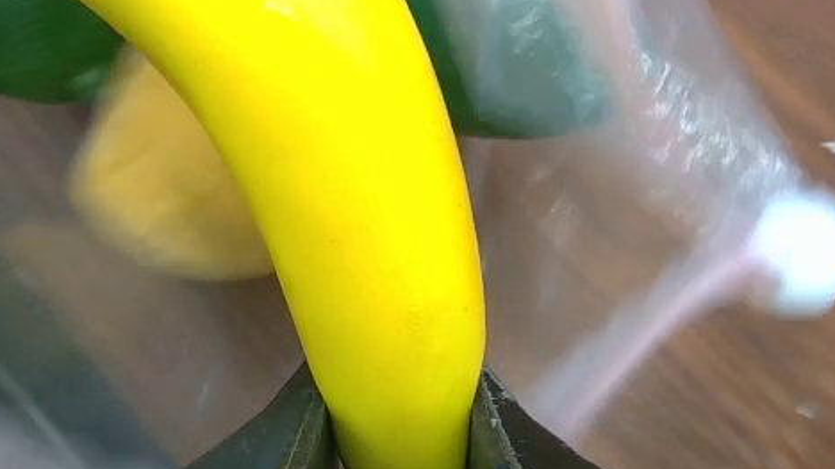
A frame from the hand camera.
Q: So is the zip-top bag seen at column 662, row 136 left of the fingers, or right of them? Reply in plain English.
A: Relative to the end effector, the zip-top bag seen at column 662, row 136 falls on the right.
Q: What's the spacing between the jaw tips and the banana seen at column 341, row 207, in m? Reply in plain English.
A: The banana seen at column 341, row 207 sits 0.066 metres from the gripper's fingertips.
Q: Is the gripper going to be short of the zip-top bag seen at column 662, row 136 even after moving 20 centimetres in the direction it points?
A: no
